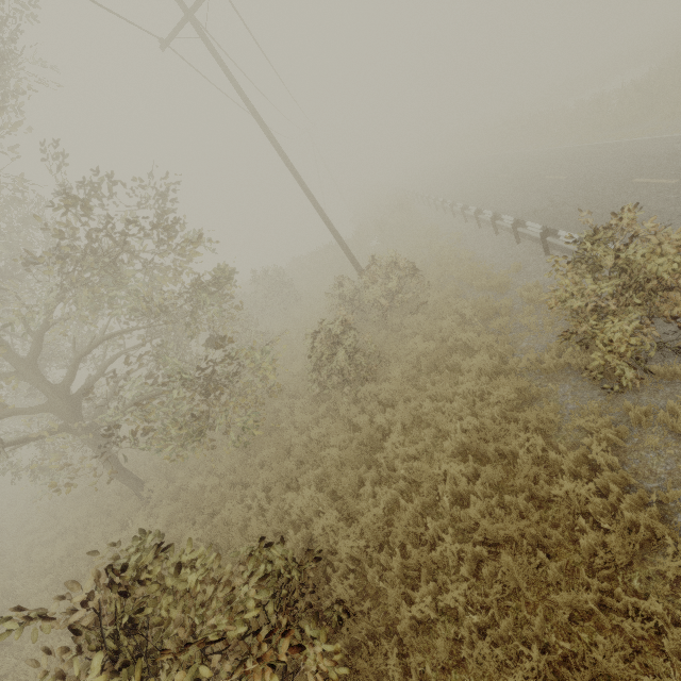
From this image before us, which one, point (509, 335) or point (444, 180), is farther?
point (444, 180)

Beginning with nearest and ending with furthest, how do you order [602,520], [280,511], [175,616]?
[175,616] → [602,520] → [280,511]

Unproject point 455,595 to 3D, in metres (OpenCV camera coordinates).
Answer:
(1.57, 3.46, 4.62)

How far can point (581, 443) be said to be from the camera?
229 inches

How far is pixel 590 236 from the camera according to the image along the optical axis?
584 centimetres

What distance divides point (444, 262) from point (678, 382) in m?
9.85

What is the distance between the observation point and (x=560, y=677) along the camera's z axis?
3.89m

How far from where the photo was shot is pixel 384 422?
27.3 ft

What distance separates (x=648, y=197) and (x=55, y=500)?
1008 inches

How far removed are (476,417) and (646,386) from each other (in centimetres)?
297

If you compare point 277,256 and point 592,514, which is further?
point 277,256

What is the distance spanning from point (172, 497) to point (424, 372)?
8728mm

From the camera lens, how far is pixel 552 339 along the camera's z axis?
26.4 feet

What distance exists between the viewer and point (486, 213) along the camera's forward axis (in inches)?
613

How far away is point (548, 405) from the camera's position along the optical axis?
6.41 metres

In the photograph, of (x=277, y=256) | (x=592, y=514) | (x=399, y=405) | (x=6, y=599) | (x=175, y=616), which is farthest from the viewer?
(x=277, y=256)

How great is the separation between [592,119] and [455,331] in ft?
78.8

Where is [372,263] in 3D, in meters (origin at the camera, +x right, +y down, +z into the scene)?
(1.19, -2.82, 12.45)

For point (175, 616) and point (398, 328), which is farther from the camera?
point (398, 328)

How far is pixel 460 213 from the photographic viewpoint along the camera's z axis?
2038 cm

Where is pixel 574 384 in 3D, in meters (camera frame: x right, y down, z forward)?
(4.64, 0.88, 6.77)

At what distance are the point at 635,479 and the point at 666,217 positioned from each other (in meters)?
8.37
